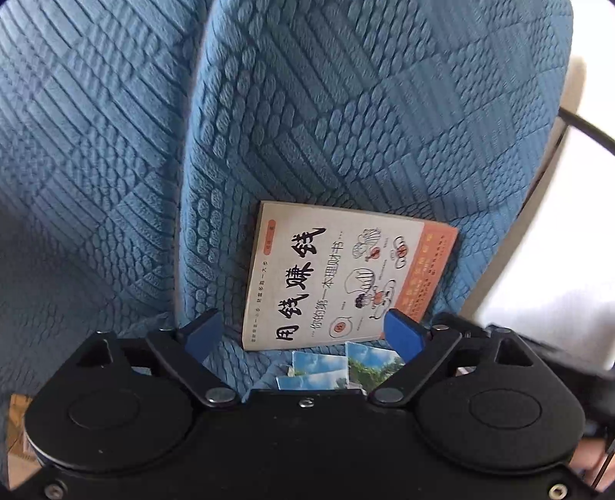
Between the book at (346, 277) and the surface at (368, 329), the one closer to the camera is the book at (346, 277).
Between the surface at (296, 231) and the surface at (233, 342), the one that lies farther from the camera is the surface at (233, 342).
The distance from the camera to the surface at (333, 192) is 196 mm.
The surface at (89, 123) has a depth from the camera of 145 mm.
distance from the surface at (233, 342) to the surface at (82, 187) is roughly 194 mm
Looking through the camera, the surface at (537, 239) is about 323 mm away.
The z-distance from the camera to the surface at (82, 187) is 174 mm.
